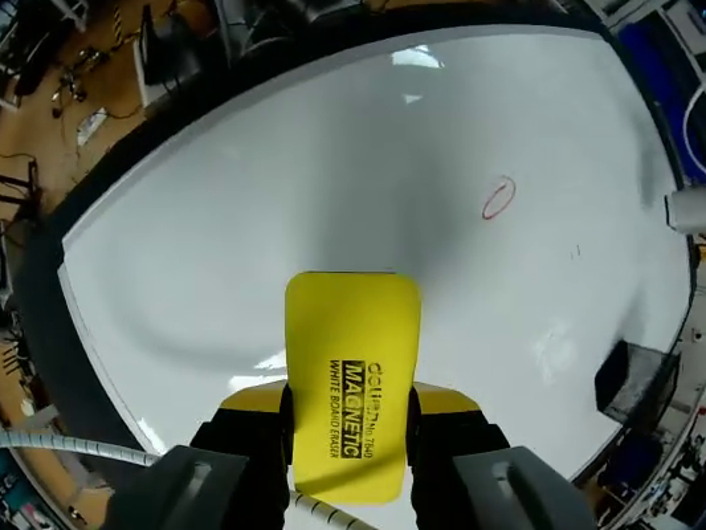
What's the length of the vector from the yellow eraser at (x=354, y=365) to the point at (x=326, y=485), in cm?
Just about 5.6cm.
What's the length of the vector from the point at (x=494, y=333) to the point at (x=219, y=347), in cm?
Just about 20.6cm.
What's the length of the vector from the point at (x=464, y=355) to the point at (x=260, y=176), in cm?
Just about 19.6cm.
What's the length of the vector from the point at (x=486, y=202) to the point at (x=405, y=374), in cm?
Just about 15.7cm.
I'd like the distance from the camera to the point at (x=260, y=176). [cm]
It's about 17.6cm away.
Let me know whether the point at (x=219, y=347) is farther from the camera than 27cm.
no
